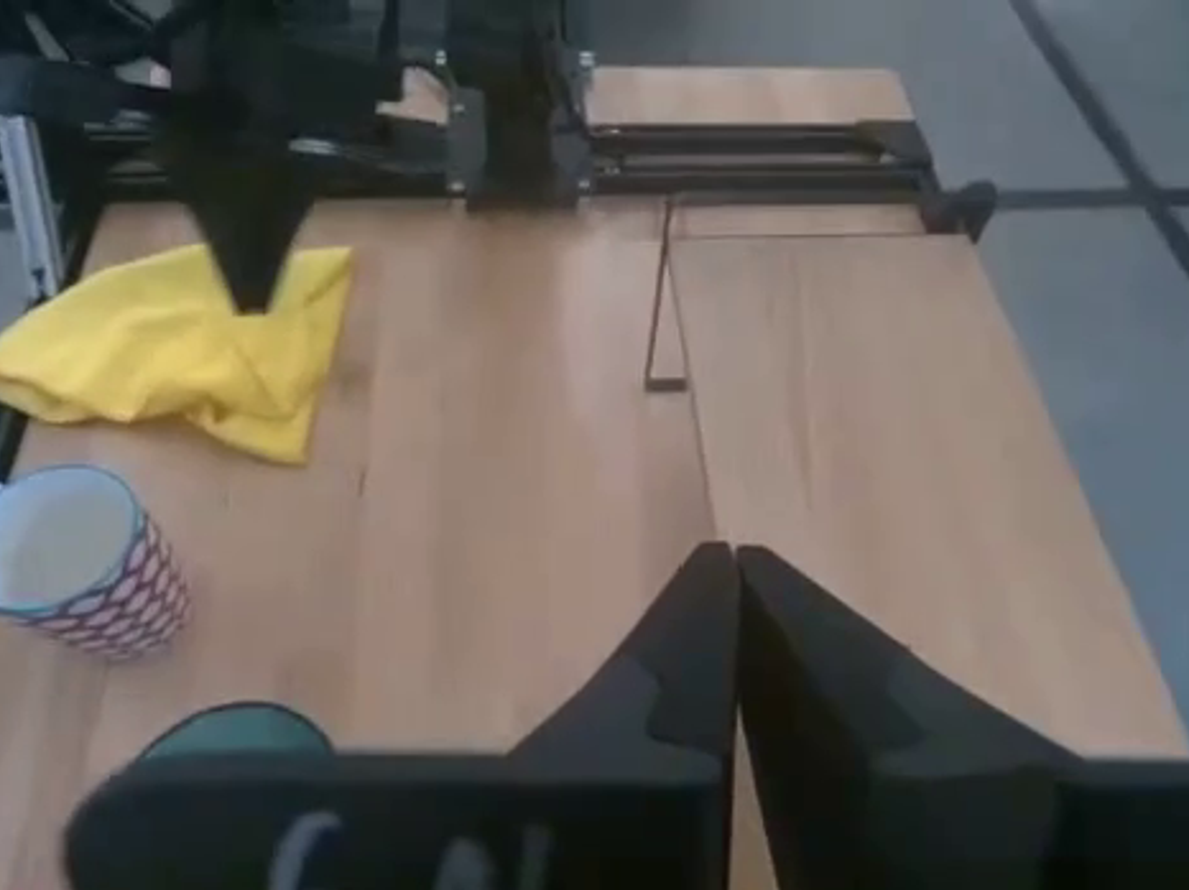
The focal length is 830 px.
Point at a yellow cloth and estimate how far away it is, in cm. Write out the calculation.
Location: (139, 348)
Endpoints: (39, 308), (331, 358)
Size in pixels = sqrt((331 - 39)^2 + (358 - 308)^2) = 296 px
Actual size: about 21.0 cm
Depth = focal length * actual size / size in pixels = 830 * 21.0 / 296 = 58.9 cm
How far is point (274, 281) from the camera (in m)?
0.394
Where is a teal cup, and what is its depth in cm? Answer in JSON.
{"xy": [246, 725], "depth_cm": 32.4}
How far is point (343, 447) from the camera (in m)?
0.586
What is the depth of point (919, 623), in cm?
38.7
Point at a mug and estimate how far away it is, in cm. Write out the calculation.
Location: (65, 559)
Endpoints: (43, 634), (111, 471)
Size in pixels = sqrt((111 - 43)^2 + (634 - 471)^2) = 177 px
Actual size: about 8.7 cm
Depth = focal length * actual size / size in pixels = 830 * 8.7 / 177 = 40.8 cm
